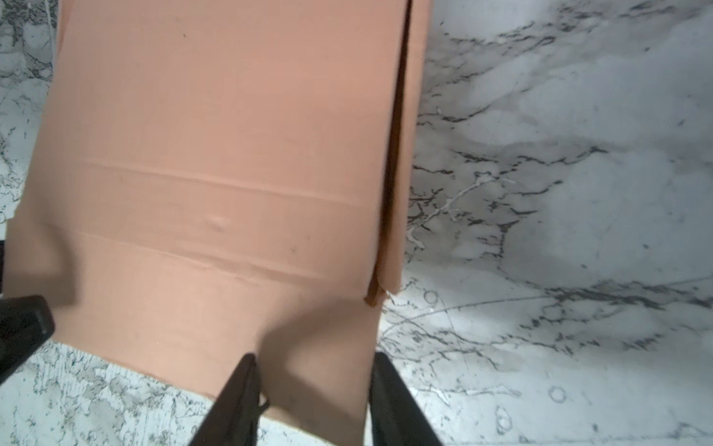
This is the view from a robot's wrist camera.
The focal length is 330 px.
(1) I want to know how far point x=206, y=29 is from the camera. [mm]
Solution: 102
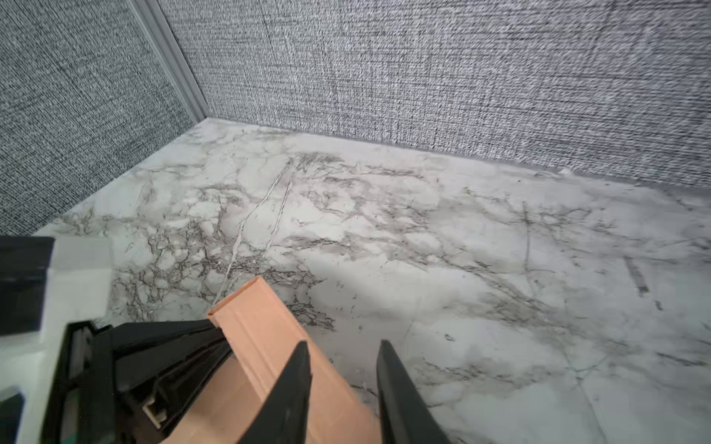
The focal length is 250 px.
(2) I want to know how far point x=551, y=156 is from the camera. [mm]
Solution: 391
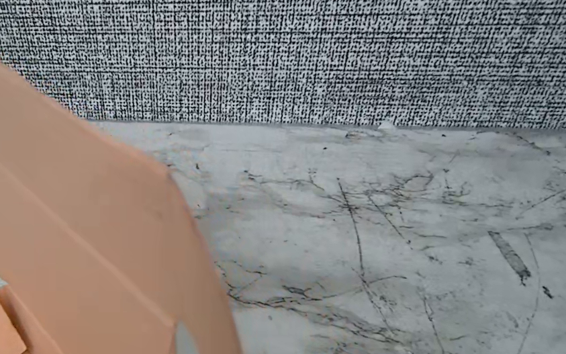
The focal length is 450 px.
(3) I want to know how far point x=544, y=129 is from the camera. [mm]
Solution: 482
